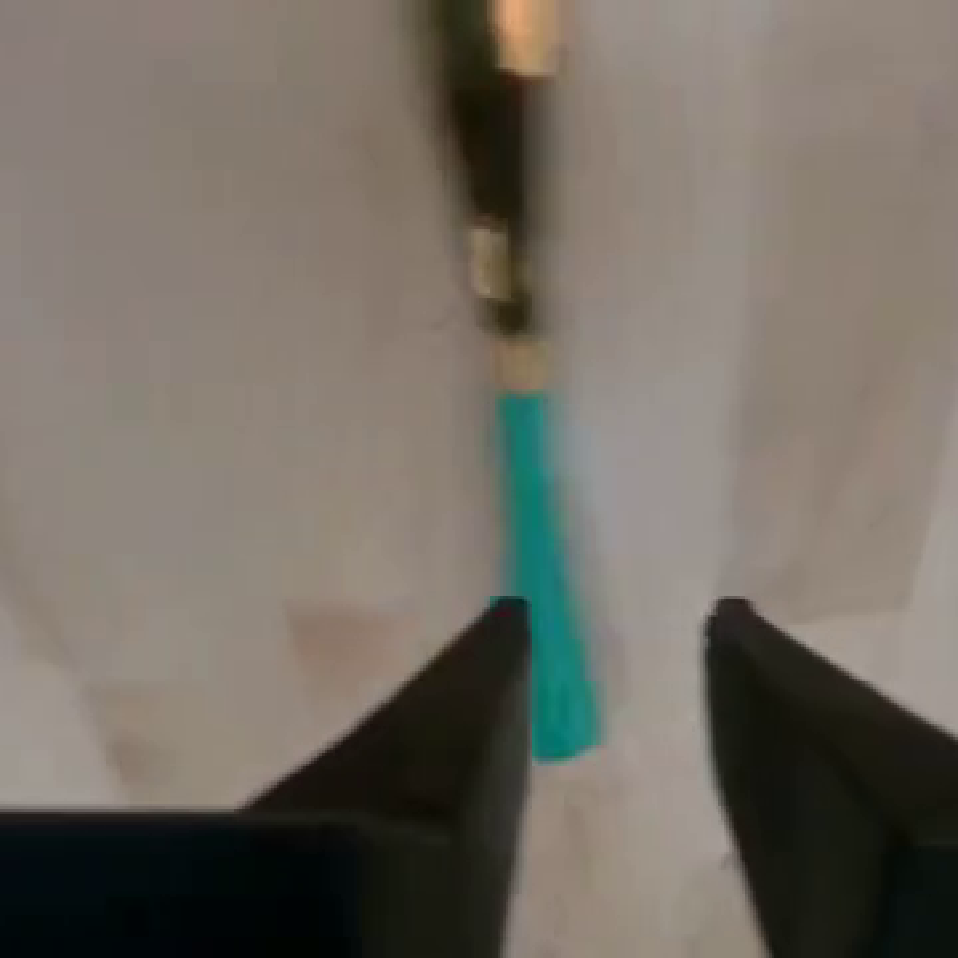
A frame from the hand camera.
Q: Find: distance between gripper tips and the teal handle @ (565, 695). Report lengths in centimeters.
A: 10.3 centimeters in a straight line.
